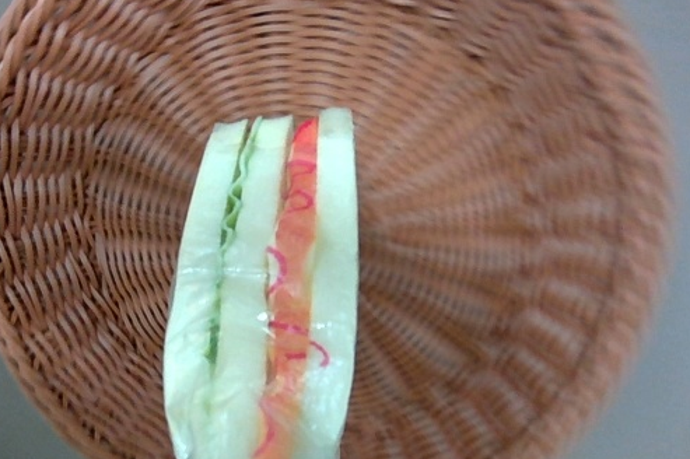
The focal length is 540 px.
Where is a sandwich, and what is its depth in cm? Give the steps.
Pixel: (263, 344)
Endpoints: (164, 355), (355, 361)
Size in pixels = √((355 − 164)² + (361 − 355)²) = 191 px
Physical size ≈ 4.9 cm
Depth = focal length × physical size / size in pixels = 540 × 4.9 / 191 = 13.9 cm
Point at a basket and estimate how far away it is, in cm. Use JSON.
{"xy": [504, 219], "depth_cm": 25.4}
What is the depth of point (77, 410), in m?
0.263
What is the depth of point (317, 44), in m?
0.242
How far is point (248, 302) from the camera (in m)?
0.144
